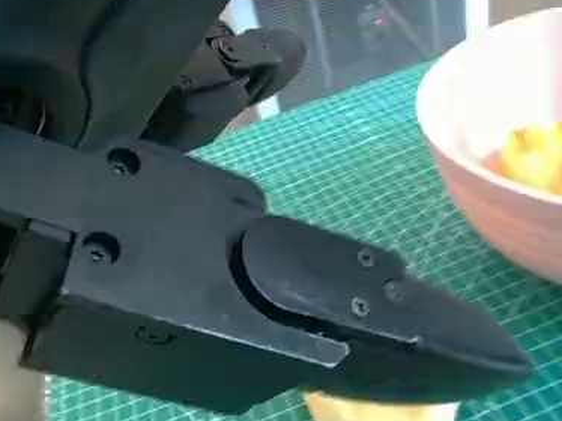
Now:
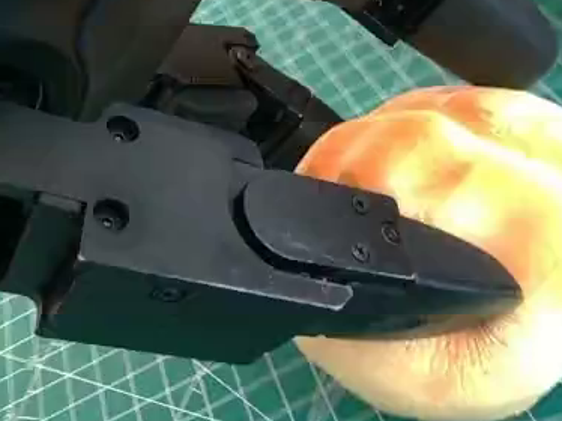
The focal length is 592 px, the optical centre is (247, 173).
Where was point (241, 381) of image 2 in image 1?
out of view
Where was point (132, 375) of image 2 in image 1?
out of view
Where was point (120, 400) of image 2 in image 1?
out of view
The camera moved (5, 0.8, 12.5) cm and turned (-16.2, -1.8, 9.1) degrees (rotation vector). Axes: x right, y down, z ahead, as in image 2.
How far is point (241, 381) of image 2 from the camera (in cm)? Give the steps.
In image 1: out of view, so can't triangulate
Depth by eye ≈ 14.9 cm
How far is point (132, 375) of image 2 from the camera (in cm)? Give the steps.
In image 1: out of view, so can't triangulate
Depth by eye ≈ 16.1 cm
